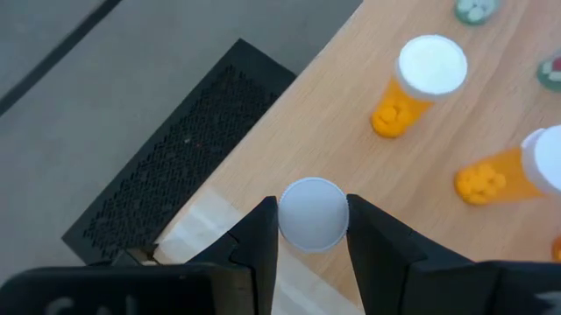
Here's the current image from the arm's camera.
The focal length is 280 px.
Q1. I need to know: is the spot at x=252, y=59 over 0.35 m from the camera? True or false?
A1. True.

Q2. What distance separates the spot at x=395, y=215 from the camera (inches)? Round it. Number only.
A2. 6

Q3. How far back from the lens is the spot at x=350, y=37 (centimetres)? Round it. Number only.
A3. 18

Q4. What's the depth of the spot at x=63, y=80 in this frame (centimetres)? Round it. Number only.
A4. 128

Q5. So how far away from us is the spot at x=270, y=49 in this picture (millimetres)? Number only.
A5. 1241

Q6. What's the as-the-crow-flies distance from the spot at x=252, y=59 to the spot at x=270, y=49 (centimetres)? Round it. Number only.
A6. 66

